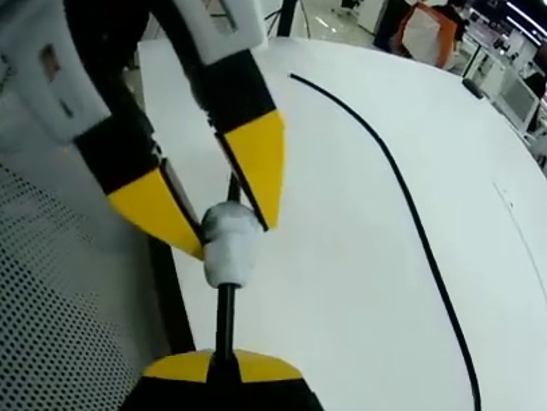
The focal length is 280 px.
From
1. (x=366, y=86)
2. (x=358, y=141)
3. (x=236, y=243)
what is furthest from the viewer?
(x=366, y=86)

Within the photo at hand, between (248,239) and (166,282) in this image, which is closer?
(248,239)

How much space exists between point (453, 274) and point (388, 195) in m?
0.123

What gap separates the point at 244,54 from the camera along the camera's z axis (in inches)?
3.16

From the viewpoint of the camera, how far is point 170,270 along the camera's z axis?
213 millimetres

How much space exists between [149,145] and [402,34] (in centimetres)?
359.0

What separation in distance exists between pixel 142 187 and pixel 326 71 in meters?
0.473

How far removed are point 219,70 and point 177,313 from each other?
0.586 ft

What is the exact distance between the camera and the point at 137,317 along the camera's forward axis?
182mm

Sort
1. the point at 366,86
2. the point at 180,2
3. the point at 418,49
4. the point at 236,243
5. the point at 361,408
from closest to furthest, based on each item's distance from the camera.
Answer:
1. the point at 180,2
2. the point at 236,243
3. the point at 361,408
4. the point at 366,86
5. the point at 418,49

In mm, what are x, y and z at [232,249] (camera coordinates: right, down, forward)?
(-15, 16, 101)

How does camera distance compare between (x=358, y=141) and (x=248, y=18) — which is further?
(x=358, y=141)

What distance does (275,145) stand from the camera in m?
0.096

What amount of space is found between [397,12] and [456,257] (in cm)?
371.8

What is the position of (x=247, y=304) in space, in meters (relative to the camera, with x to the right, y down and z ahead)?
(-0.019, 0.074, 0.205)

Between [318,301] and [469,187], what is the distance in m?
0.356

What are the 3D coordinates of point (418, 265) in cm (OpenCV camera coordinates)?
(15.7, 5.9, 26.8)

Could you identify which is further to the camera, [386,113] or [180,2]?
[386,113]

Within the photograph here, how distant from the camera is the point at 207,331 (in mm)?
185

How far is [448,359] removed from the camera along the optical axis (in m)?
0.213

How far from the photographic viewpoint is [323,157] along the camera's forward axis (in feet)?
1.058

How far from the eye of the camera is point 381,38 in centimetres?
308.7

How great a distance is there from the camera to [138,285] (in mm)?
198
